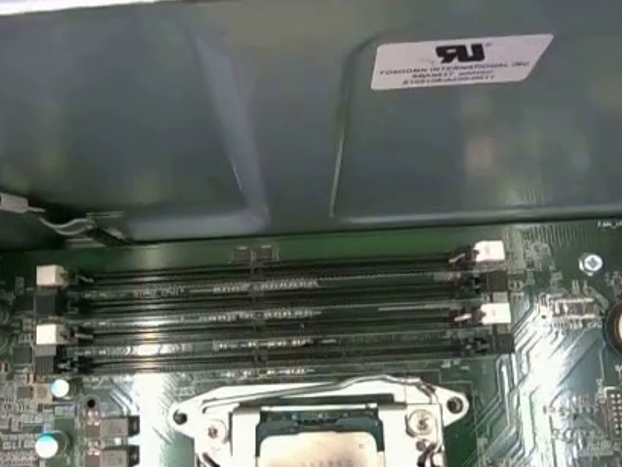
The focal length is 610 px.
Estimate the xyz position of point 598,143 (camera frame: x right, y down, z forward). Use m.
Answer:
(0.073, -0.023, 0.160)

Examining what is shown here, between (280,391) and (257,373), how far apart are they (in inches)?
0.40

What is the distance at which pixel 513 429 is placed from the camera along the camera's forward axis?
0.668 feet

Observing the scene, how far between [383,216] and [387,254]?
0.014 m

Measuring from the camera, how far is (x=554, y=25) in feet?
0.345

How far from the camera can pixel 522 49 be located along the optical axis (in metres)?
0.112

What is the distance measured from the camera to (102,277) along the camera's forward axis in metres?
0.213

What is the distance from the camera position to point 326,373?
0.207 meters

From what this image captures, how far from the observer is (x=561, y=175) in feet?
0.598

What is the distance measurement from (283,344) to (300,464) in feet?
0.134

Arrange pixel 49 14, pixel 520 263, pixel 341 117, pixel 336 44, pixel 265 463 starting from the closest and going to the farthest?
pixel 49 14, pixel 336 44, pixel 341 117, pixel 265 463, pixel 520 263

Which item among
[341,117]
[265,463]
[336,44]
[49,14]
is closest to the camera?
[49,14]

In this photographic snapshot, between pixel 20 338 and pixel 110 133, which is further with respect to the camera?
pixel 20 338

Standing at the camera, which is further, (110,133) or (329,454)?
(329,454)

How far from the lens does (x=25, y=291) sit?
0.214 m

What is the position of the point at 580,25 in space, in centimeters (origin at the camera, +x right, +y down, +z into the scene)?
(4.4, -3.4, 10.4)

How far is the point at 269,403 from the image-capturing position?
202 mm

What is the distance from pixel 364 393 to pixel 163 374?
7.0 cm

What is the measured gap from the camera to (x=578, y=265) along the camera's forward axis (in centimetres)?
21.8

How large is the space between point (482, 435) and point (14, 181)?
0.168 m

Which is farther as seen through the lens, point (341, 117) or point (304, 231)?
point (304, 231)

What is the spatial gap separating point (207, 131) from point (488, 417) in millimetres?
137

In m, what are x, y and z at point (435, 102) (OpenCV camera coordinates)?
(0.026, -0.027, 0.131)
